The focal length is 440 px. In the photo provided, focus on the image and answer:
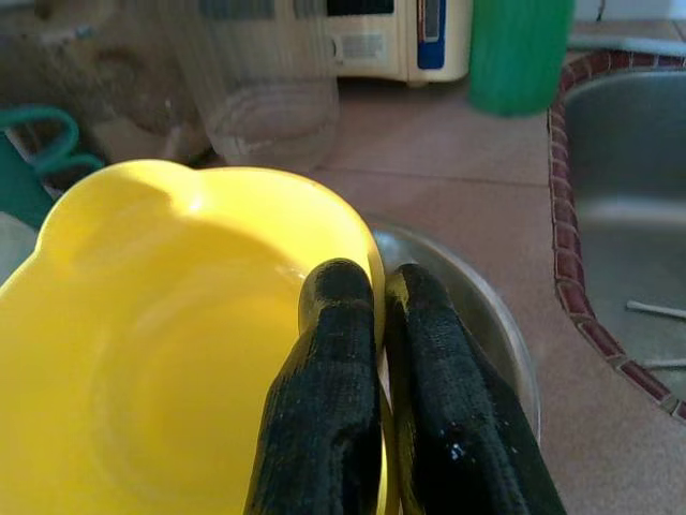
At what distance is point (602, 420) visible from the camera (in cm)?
15.3

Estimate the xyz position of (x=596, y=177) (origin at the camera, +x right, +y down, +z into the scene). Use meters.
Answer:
(0.218, -0.068, 0.374)

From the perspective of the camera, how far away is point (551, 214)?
9.04 inches

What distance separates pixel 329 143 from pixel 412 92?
0.308 ft

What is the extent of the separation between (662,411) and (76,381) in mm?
201

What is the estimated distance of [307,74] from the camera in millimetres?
262

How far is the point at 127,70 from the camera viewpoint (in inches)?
8.81

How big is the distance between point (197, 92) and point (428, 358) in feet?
0.775

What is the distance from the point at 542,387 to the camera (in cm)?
16.5

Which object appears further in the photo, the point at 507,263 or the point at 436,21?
the point at 436,21

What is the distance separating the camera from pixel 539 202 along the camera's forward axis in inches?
9.30

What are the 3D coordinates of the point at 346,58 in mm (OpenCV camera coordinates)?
(1, -139, 306)

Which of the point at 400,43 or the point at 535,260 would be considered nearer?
the point at 535,260

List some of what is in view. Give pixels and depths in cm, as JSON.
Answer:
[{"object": "yellow bowl", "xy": [161, 353], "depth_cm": 15.3}]

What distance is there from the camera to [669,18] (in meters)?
0.365

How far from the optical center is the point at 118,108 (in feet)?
0.752

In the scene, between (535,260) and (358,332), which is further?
(535,260)

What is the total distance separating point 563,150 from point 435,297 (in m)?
0.233
